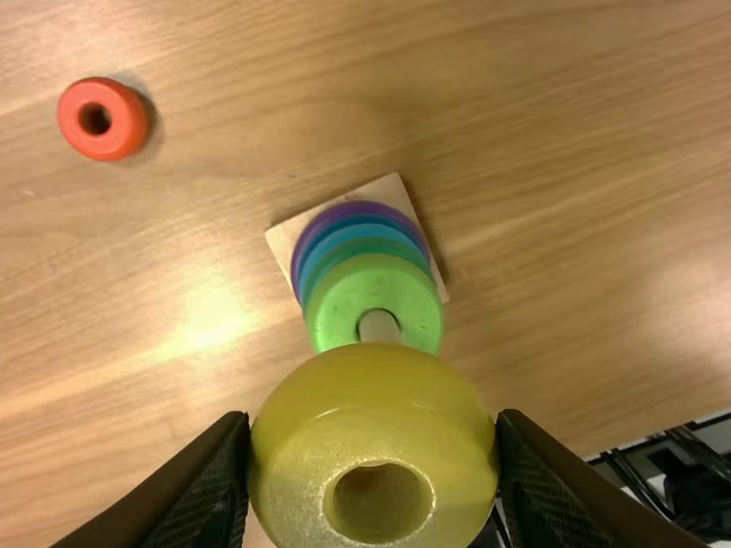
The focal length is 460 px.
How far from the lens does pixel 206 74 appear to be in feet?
0.846

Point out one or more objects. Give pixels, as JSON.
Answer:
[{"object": "yellow ring", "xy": [374, 388]}, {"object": "peg", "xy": [380, 329]}]

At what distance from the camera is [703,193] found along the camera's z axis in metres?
0.298

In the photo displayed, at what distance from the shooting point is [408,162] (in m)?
0.278

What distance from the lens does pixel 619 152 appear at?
0.287 m

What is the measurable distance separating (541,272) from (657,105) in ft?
0.407

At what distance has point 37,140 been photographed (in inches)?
10.18

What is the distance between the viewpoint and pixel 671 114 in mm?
284

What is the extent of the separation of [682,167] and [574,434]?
195 millimetres

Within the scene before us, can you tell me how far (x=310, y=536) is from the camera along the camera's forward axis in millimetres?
81

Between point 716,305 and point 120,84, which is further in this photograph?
point 716,305

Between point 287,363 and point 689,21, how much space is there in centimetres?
32.3

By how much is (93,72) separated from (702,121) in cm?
36.4

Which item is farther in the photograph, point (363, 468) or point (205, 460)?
point (363, 468)

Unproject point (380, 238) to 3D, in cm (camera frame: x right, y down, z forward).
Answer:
(0.6, -1.5, 20.0)

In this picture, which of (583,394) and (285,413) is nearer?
(285,413)

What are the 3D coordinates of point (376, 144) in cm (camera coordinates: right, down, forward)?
(0.7, -7.7, 27.4)

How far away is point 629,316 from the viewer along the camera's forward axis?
1.027 feet
